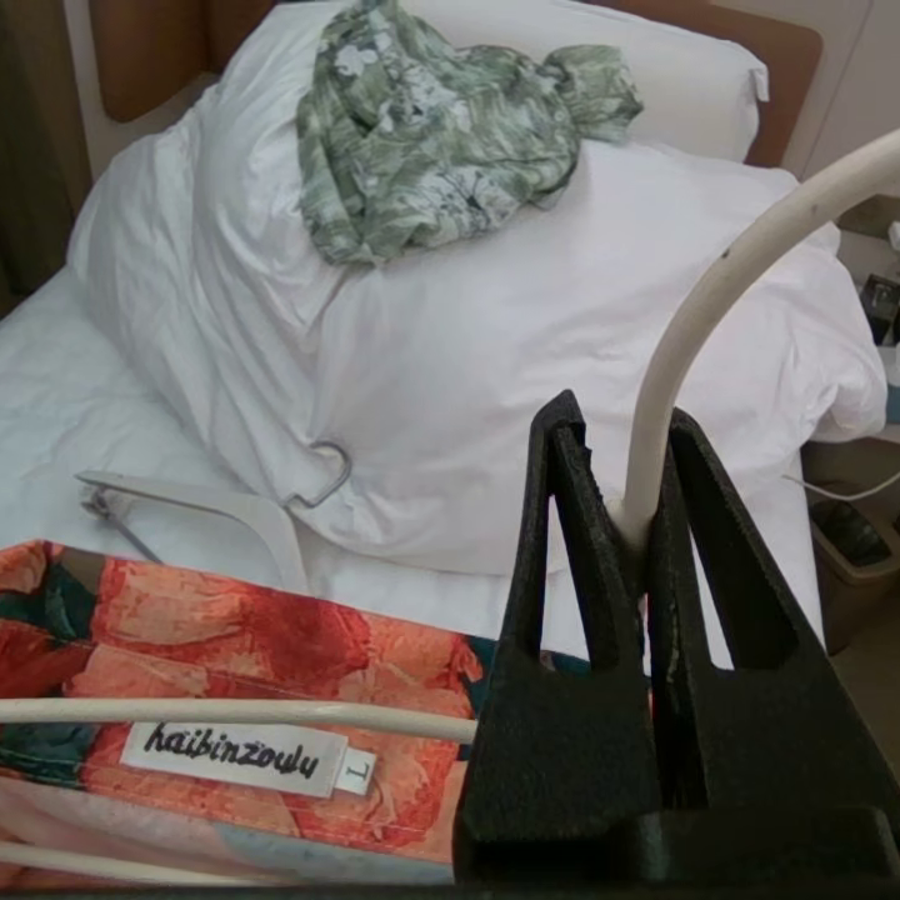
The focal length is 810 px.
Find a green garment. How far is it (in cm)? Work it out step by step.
Position in the image: (446, 129)
Edges: (298, 133), (629, 121)
Size in the image = sqrt((629 - 298)^2 + (133 - 121)^2) = 331 px
Real size ≈ 39.1 cm
Depth = focal length * real size / size in the image = 810 * 39.1 / 331 = 95.7 cm
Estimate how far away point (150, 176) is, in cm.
106.7
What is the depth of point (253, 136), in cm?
89.1
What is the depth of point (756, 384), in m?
1.01
